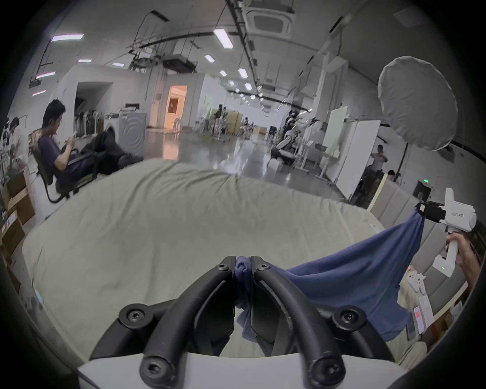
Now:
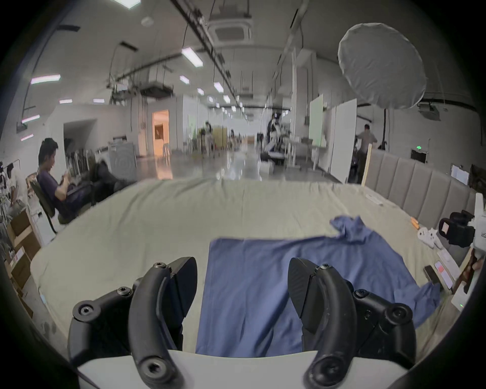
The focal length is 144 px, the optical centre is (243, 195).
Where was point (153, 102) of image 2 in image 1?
[173, 75]
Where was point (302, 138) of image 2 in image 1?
[316, 144]
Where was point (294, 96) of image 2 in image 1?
[317, 99]
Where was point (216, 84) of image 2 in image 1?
[240, 70]
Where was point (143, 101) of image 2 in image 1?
[164, 72]
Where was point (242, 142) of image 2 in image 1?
[254, 132]
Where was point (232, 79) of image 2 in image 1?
[257, 68]
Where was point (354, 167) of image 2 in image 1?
[360, 184]
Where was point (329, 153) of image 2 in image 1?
[339, 165]
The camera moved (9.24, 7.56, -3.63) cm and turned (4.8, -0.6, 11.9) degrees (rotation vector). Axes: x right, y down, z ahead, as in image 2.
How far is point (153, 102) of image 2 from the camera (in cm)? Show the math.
Match in image 1: (173, 75)
Lens distortion: too large to triangulate
Depth ≈ 545.2 cm
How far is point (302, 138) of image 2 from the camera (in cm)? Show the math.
Match in image 1: (316, 144)
Lens distortion: too large to triangulate
Depth ≈ 345.9 cm
